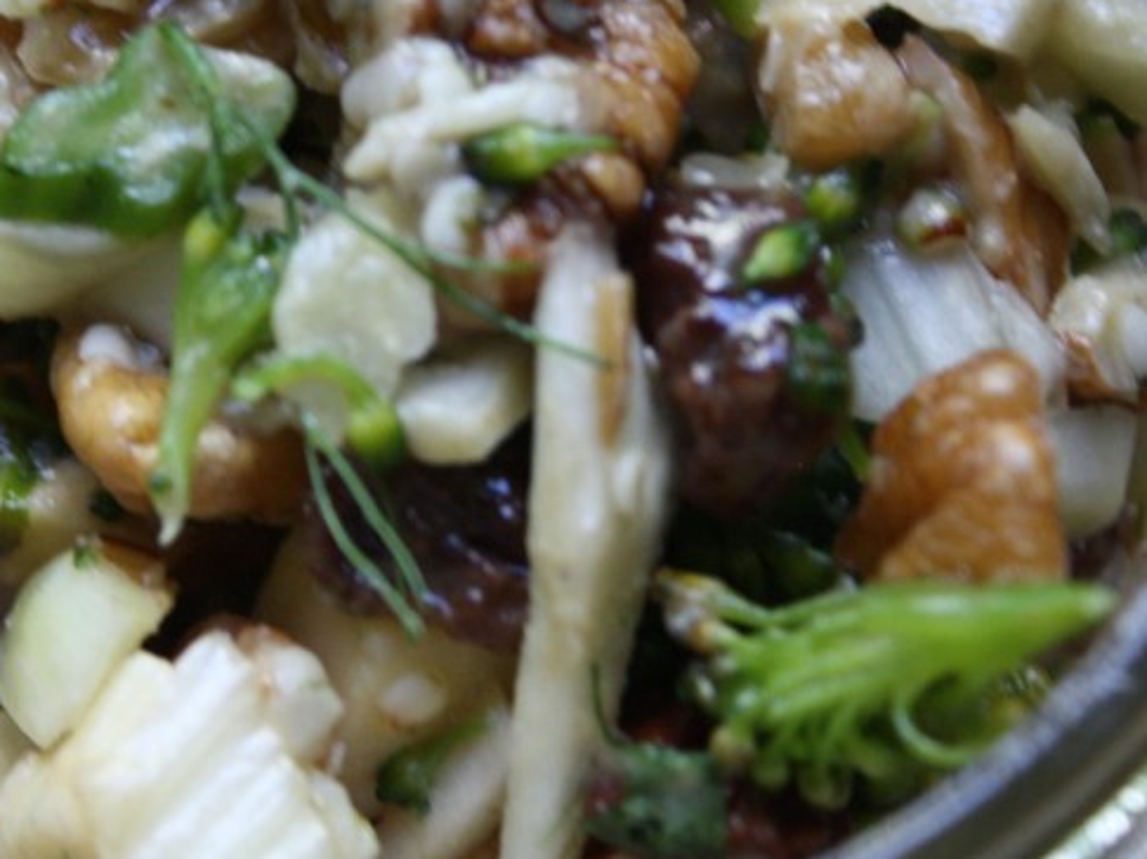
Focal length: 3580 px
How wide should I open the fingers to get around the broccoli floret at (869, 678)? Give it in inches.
0.3 in

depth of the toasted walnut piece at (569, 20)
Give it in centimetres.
14.7 cm

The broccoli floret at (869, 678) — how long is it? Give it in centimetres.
1.6 cm

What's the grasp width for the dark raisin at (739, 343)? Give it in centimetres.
0.8 cm

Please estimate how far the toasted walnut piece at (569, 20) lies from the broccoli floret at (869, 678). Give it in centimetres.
3.0 cm

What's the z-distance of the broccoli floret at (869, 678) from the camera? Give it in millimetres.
137 mm

